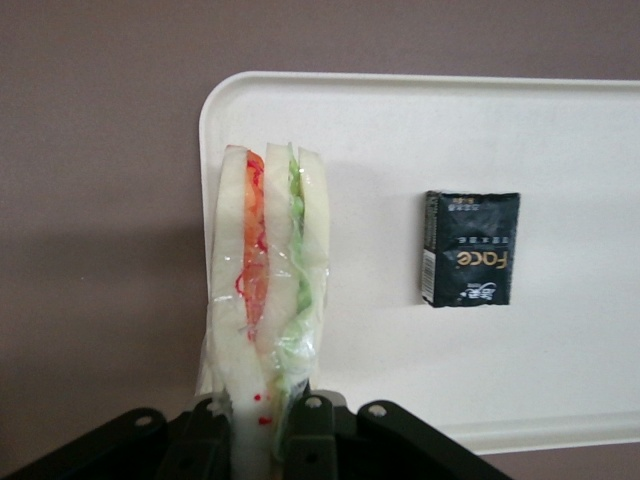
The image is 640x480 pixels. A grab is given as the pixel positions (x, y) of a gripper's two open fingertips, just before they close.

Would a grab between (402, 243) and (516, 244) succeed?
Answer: Yes

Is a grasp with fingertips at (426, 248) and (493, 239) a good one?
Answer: No

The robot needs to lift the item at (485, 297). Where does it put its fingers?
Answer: [[426, 307], [462, 180]]

